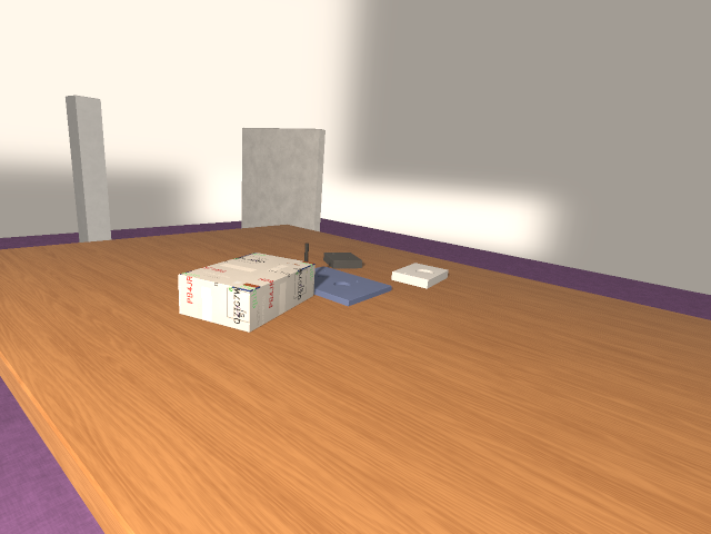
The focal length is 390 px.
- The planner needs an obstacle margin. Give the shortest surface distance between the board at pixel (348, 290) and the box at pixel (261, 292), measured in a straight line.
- About 0.7 cm.
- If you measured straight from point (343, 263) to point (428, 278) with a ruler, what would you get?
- About 16.9 cm.
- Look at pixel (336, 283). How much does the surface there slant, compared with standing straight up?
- About 85°.
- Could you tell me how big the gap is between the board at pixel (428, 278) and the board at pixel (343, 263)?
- About 8.0 cm.
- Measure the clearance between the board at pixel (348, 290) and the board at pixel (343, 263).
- About 2.4 cm.
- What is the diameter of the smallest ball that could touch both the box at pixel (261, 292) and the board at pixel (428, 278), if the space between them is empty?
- About 17.5 cm.
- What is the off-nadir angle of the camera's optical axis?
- About 75°.
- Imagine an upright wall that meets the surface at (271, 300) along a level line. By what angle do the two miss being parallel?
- About 0°.
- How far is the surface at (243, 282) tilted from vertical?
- About 90°.
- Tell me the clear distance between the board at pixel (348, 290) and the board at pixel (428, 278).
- About 5.4 cm.
